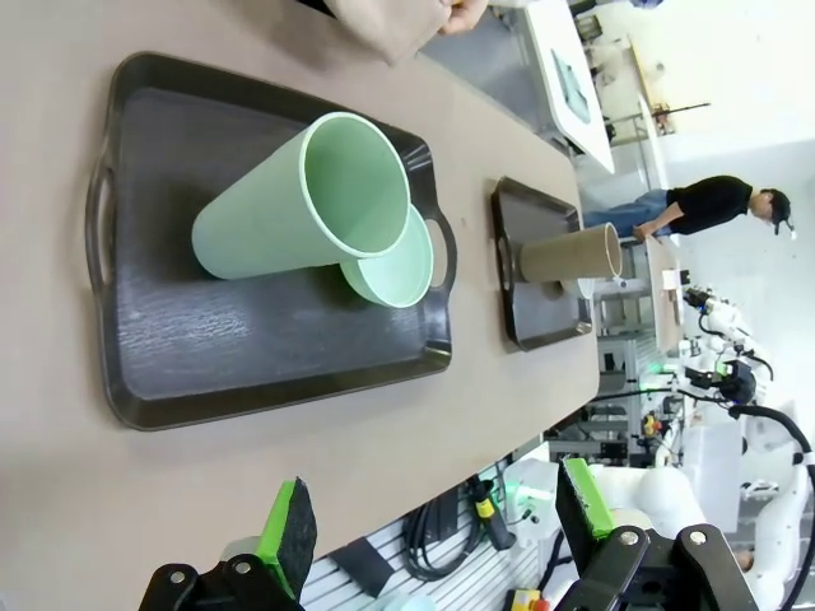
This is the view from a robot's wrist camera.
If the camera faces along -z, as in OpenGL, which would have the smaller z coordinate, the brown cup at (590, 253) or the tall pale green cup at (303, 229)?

the brown cup

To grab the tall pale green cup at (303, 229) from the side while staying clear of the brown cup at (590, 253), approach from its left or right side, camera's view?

left

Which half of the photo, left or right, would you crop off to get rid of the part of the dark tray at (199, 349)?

left

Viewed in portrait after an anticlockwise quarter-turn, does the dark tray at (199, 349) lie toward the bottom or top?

bottom

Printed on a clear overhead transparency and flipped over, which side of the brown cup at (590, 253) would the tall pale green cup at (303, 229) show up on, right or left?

right

